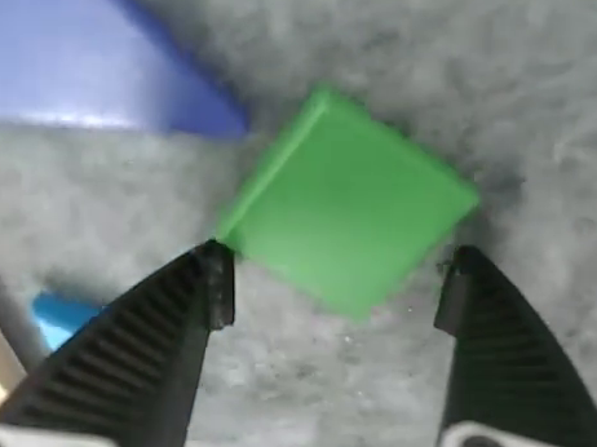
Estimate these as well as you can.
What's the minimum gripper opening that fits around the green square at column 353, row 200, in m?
0.037 m
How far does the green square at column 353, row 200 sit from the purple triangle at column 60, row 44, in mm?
57 mm
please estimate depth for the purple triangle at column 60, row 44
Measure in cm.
9.4 cm
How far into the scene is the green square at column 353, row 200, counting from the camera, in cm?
10.6 cm
